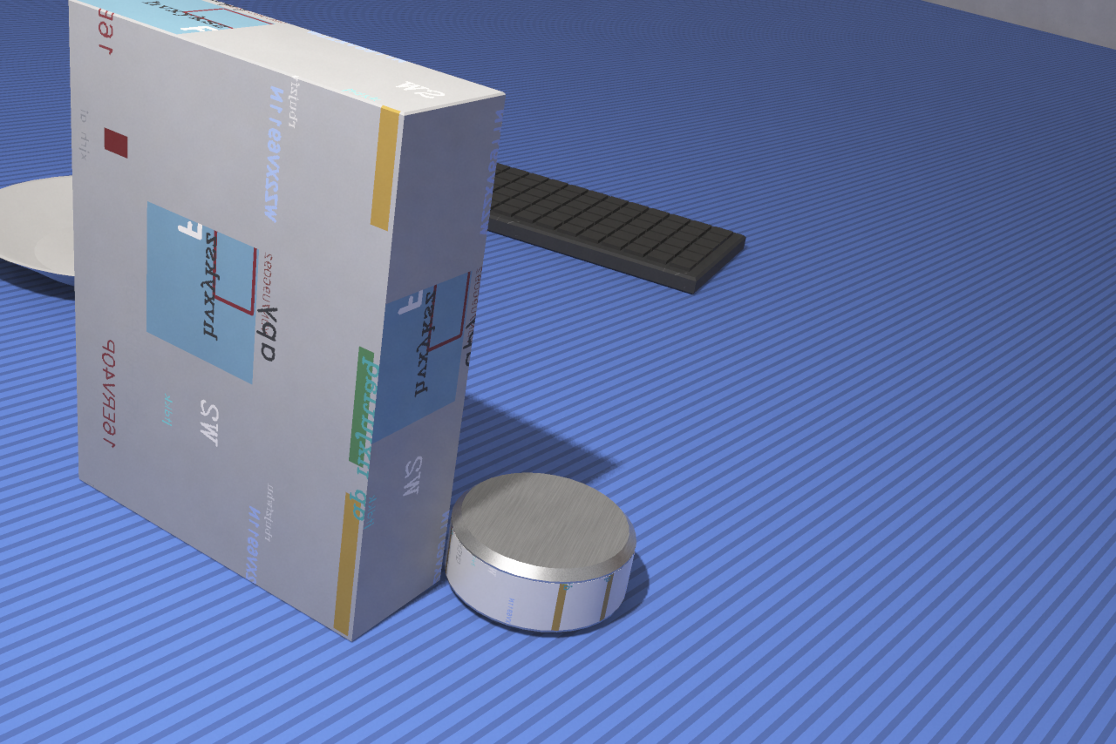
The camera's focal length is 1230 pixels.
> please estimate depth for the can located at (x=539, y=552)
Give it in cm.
53.4
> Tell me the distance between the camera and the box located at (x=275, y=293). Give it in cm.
47.7
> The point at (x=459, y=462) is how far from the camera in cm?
65.9
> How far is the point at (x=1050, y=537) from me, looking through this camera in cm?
68.3
